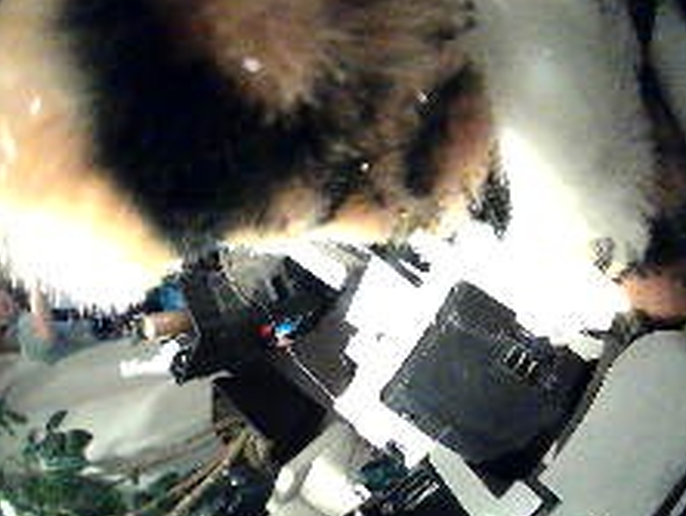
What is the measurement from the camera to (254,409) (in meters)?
1.197

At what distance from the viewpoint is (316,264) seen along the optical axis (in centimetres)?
70.9

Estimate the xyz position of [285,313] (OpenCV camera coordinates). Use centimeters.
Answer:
(-23.5, 23.1, 93.0)

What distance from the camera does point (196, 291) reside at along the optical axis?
70.9 centimetres

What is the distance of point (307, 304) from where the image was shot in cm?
106.2

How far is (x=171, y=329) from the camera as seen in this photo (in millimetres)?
587

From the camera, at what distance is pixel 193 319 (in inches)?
24.65

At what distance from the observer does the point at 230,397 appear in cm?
119.2

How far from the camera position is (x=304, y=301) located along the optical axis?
104.5 cm

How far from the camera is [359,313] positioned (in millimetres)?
437
